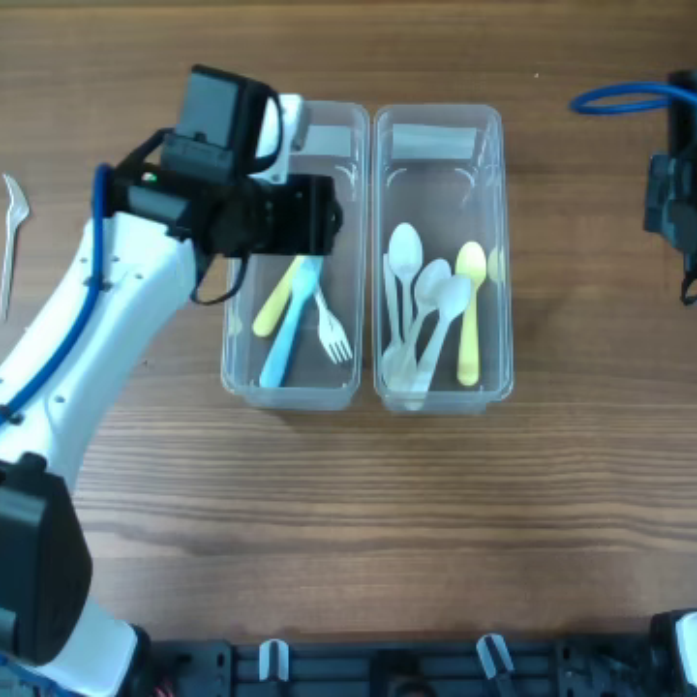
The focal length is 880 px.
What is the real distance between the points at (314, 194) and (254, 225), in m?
0.065
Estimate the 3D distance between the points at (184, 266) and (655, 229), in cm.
41.8
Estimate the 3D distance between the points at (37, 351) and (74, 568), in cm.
11.7
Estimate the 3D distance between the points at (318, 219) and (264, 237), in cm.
5.4
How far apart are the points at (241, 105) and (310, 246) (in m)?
0.139
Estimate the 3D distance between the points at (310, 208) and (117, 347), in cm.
25.7
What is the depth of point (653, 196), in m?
0.743
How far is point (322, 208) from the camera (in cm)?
72.8
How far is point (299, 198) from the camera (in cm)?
71.3
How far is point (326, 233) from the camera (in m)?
0.729
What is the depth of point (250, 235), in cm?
67.8
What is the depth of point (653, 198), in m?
0.744
